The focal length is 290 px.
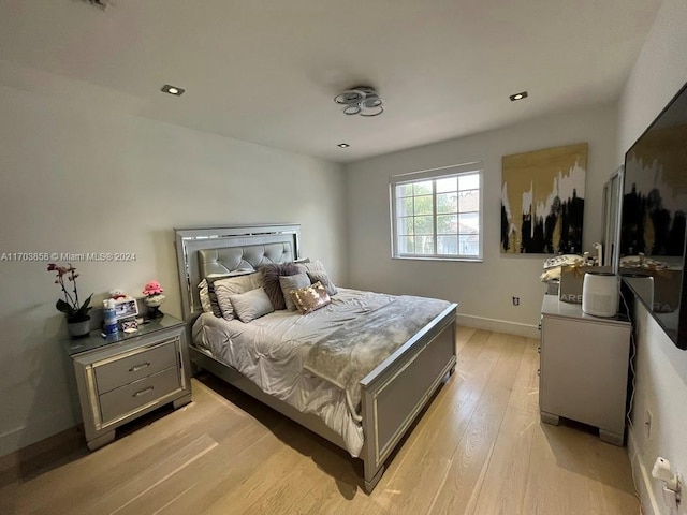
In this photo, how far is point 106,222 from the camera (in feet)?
7.80

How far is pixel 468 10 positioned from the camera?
1.42 m

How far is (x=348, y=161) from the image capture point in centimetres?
457

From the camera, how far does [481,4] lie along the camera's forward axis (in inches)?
54.7

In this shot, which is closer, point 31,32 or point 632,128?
point 31,32

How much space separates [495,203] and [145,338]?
377 cm

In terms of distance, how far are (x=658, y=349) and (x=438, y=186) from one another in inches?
119

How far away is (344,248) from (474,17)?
358 cm

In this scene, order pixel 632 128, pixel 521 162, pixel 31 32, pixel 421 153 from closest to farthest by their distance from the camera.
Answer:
pixel 31 32 < pixel 632 128 < pixel 521 162 < pixel 421 153

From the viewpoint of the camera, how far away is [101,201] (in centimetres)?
234

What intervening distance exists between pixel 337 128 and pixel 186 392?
284 centimetres

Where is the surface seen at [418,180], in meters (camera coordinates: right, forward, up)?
(1.05, 4.04, 1.08)

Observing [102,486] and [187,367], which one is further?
[187,367]

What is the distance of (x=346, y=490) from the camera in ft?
5.16

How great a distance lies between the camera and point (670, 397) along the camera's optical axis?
1.18 metres

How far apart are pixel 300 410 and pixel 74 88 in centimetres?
266

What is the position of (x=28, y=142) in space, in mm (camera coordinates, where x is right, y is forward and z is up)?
(-2189, 2000, 802)

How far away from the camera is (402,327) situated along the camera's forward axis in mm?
2135

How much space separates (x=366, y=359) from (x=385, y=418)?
1.19ft

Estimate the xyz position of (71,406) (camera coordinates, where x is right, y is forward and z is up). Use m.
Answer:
(-2.07, 2.19, -1.13)

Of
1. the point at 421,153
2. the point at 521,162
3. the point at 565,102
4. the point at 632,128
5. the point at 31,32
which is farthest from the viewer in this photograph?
the point at 421,153

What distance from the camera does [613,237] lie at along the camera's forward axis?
2266 millimetres
